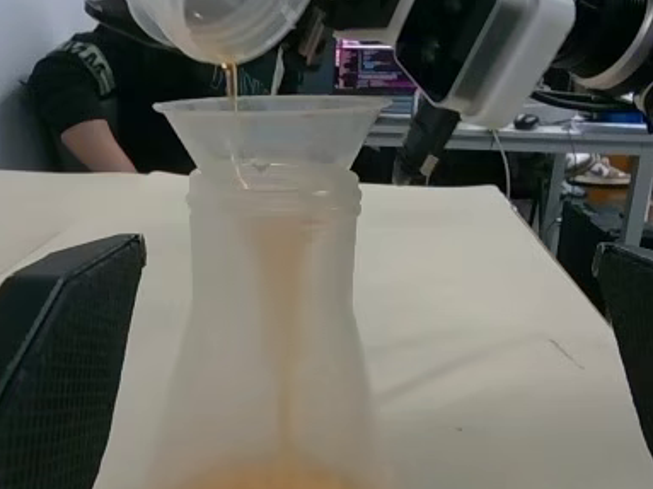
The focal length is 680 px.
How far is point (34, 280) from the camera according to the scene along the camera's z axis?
75mm

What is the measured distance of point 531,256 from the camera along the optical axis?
588 millimetres

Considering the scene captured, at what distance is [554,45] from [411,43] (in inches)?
1.76

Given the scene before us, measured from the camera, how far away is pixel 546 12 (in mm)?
193

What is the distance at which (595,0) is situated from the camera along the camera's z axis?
0.971 feet

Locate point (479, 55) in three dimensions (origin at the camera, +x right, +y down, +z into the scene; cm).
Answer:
(4.6, -5.7, 19.9)

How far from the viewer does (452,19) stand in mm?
202

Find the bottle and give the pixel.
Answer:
[270,406]

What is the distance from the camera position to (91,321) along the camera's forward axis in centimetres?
7.8

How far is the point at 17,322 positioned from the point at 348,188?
0.337 ft

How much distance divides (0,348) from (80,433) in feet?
0.052

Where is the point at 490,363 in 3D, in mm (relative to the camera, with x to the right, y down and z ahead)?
(97, 71, 402)

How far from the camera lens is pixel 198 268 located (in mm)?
168

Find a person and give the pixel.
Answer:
[96,99]

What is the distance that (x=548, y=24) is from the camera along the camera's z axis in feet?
0.640
